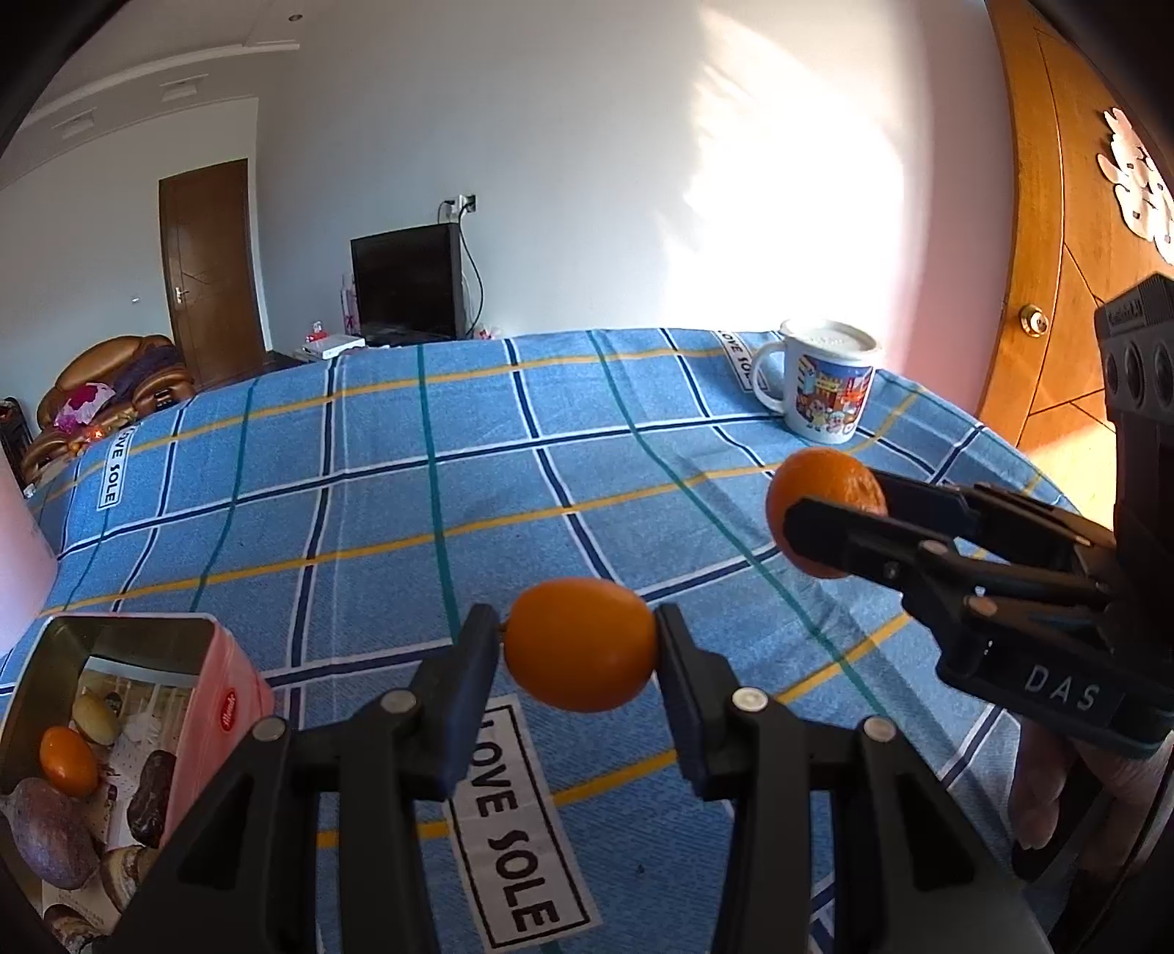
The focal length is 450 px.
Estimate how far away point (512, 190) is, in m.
1.241
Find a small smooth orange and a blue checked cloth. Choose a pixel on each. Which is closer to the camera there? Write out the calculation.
Small smooth orange: pixel (580, 641), depth ≈ 10.0 cm
Blue checked cloth: pixel (340, 508), depth ≈ 26.3 cm
Comparison: 10.0 < 26.3
Closer to the camera: small smooth orange
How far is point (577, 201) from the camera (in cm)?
113.6
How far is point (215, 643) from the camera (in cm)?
11.7
